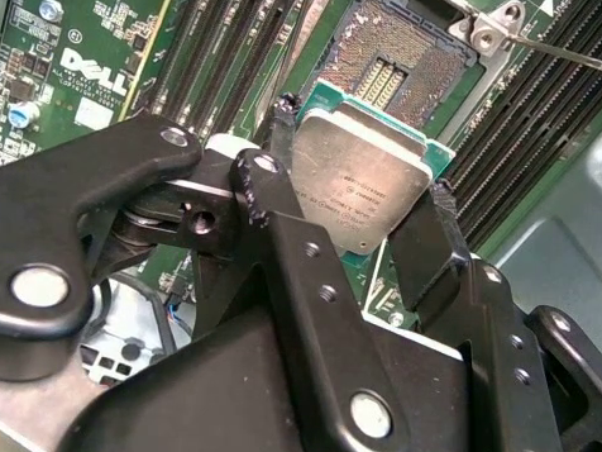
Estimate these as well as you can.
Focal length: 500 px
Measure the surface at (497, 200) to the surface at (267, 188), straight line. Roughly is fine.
15 centimeters
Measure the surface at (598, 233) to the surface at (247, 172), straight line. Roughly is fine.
15 centimeters
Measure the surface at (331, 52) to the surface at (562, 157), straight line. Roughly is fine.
11 centimeters
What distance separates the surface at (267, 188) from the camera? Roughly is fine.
10 centimeters
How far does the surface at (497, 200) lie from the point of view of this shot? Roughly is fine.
22 centimeters
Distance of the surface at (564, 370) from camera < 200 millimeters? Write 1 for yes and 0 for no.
1
